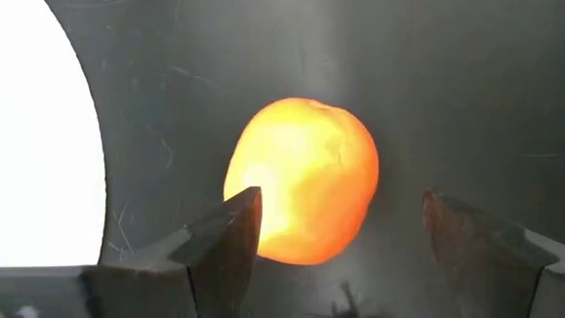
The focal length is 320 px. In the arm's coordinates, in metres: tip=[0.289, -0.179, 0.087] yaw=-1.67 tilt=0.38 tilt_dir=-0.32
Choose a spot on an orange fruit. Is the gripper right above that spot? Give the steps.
Orange fruit: at (303, 180)
Spot straight below the gripper: (339, 196)
Error right in the image: about -0.013 m
Error up in the image: about 0.007 m
Image right, in the arm's axes = (cos(yaw), sin(yaw)) = (cos(-1.67), sin(-1.67)) = (-0.099, -0.995)
Image up, in the arm's axes = (-sin(yaw), cos(yaw)) = (0.995, -0.099)
Move = error right * image right + error up * image up = -0.013 * (-0.099, -0.995) + 0.007 * (0.995, -0.099) = (0.008, 0.012) m
New position = tip + move = (0.289, -0.179) + (0.008, 0.012) = (0.297, -0.167) m
Distance to move = sqrt(0.008^2 + 0.012^2) = 0.014 m
Lined up (within 0.02 m)? 0.014 < 0.02, so yes
